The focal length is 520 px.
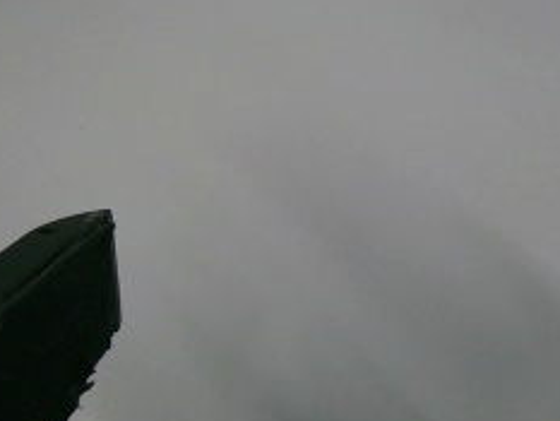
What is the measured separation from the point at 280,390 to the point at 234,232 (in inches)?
2.13

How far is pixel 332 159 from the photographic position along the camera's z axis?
0.621 ft

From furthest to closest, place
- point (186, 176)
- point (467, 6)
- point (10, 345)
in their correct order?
point (467, 6) → point (186, 176) → point (10, 345)

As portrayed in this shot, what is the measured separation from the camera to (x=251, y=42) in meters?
0.233

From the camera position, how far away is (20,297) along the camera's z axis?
0.067 metres

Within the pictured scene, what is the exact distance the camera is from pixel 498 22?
229mm

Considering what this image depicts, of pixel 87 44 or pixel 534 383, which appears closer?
pixel 534 383

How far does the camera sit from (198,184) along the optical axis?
188 mm

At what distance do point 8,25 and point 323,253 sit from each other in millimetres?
196

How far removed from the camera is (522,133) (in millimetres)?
189

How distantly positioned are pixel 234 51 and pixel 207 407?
15.0 centimetres

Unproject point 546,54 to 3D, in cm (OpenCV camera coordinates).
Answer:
(11.5, -6.7, 21.4)

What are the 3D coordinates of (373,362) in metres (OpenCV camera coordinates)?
(0.026, 0.042, 0.146)

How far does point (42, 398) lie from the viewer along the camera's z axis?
0.070m

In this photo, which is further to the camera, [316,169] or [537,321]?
[316,169]

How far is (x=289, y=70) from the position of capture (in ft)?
0.720

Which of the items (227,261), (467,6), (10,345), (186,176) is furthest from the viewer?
(467,6)

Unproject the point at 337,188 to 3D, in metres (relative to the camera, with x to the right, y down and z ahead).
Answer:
(0.020, -0.008, 0.182)

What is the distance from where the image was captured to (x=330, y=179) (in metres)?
0.185

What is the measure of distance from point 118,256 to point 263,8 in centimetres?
14.0

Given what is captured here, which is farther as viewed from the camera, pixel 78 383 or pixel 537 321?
pixel 537 321

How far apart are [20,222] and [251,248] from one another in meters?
0.081

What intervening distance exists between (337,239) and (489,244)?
0.160 feet
